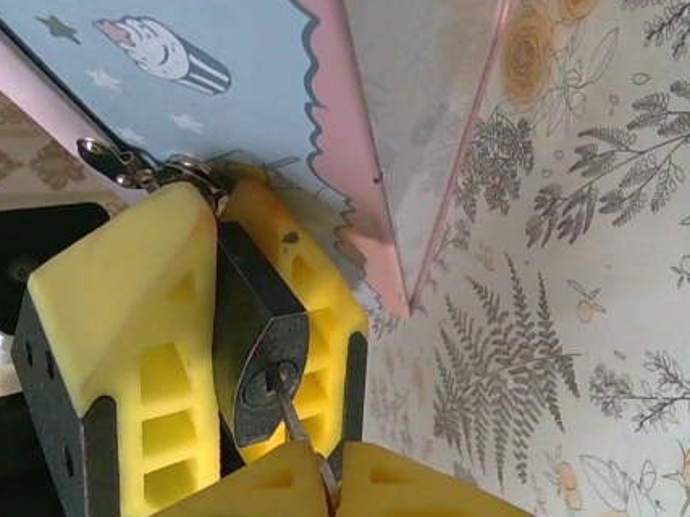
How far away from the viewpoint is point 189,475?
115mm

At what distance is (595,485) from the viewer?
0.751ft

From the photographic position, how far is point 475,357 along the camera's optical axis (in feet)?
1.042

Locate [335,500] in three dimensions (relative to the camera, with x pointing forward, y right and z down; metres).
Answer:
(0.075, -0.001, 0.028)

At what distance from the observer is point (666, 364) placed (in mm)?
191

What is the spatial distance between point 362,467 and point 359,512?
1.2 cm

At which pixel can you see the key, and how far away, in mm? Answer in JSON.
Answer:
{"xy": [296, 422], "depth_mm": 113}

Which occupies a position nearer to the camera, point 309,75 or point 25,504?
point 309,75

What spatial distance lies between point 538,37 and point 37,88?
0.642ft

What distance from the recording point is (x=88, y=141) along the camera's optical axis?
0.123 metres

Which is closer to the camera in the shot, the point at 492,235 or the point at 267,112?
the point at 267,112

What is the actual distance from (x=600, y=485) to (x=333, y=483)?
180mm

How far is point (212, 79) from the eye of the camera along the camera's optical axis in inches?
3.46

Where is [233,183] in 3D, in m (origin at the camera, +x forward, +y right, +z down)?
(0.125, -0.022, -0.015)

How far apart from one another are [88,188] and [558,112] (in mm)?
678

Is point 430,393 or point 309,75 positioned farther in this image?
point 430,393

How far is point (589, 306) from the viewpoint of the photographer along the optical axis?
0.739 ft

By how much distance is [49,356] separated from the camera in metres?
0.110
